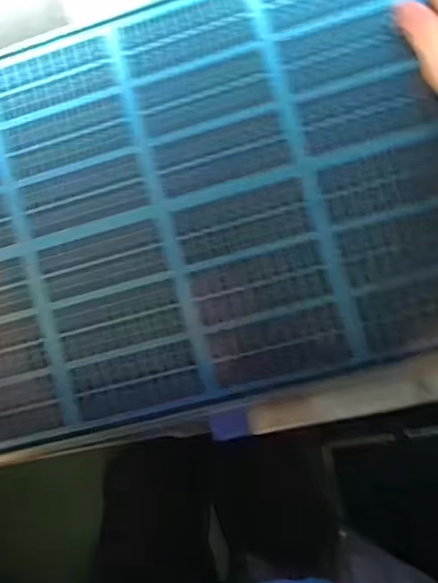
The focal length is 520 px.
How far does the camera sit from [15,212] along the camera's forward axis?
40.7 centimetres

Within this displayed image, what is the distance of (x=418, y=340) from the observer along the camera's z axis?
0.44m

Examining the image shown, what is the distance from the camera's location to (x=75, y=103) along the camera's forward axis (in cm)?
39.7

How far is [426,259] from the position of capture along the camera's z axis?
0.43m

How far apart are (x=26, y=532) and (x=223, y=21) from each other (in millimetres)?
1515

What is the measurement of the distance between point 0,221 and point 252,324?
0.23m

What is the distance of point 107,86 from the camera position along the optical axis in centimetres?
39.5

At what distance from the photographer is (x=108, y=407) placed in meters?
0.43

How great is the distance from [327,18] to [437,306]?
9.38 inches

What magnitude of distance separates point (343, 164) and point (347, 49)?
0.09 meters

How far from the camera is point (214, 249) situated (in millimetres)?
414

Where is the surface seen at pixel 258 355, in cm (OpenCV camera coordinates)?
(2.8, 4.7, 42.8)

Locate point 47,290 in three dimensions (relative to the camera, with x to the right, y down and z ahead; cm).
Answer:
(-14.4, -0.2, 42.0)

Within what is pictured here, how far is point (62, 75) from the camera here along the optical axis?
1.294 feet

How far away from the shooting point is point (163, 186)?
409mm

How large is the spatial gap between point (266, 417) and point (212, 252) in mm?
138

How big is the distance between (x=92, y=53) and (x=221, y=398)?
300 mm

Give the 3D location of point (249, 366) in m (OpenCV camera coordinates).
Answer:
(0.021, 0.056, 0.430)
